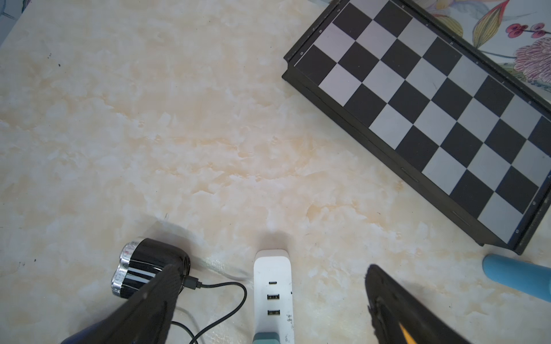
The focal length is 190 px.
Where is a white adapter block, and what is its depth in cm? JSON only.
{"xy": [274, 319], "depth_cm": 19.6}
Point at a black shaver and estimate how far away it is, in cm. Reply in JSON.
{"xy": [146, 254], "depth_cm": 19.9}
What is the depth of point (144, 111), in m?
0.250
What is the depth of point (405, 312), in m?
0.068
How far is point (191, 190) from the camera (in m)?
0.238
